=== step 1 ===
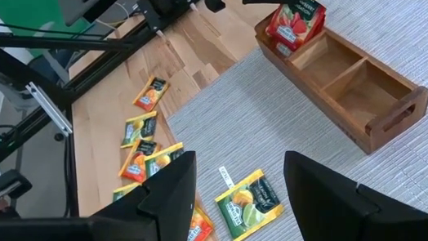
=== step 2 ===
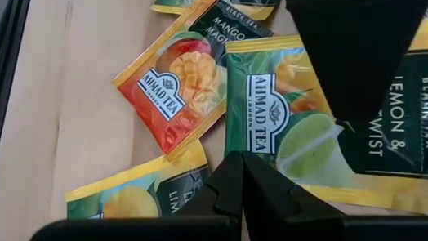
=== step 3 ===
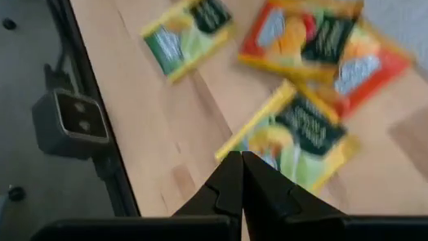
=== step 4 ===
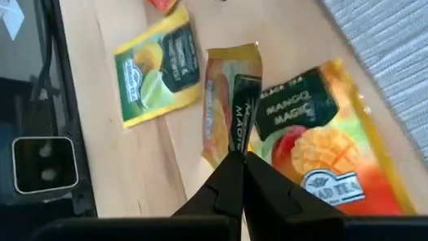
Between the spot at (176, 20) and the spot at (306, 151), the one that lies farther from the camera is the spot at (176, 20).
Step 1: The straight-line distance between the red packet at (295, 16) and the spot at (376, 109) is seventeen centimetres.
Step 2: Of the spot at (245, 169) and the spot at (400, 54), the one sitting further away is the spot at (245, 169).
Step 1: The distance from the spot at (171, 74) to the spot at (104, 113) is nineteen centimetres.
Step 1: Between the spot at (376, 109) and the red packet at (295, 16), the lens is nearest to the spot at (376, 109).
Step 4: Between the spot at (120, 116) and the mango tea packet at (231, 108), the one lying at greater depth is the spot at (120, 116).
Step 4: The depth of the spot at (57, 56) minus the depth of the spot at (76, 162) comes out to four centimetres.
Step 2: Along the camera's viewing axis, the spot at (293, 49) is ten centimetres out.
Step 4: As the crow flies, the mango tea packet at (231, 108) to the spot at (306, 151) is four centimetres.
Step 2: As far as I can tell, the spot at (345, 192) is eight centimetres from the camera.
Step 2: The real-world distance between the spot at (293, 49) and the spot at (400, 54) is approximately four centimetres.
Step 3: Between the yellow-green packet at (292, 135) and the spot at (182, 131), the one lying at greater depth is the spot at (182, 131).
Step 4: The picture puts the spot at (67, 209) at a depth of twenty-four centimetres.
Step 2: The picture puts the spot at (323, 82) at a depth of eight centimetres.
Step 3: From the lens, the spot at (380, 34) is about eighteen centimetres away.
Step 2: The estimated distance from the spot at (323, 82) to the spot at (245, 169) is four centimetres.
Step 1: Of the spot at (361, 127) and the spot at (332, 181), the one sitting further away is the spot at (361, 127).
